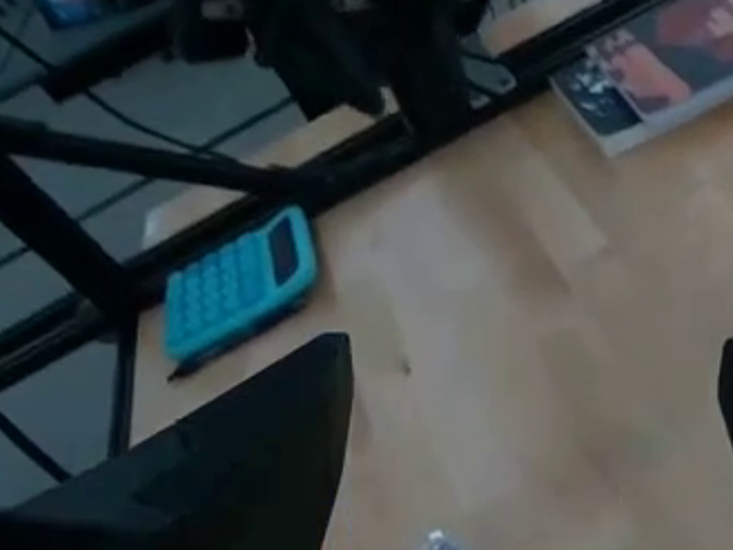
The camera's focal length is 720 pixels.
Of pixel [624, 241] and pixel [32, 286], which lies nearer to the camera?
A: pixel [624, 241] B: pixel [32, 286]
A
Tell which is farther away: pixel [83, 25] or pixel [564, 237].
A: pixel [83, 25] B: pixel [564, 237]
A
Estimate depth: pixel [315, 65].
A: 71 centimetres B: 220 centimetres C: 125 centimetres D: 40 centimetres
D
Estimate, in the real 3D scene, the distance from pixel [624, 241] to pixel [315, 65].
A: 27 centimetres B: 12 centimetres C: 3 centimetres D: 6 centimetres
A
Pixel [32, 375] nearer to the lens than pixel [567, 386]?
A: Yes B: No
B
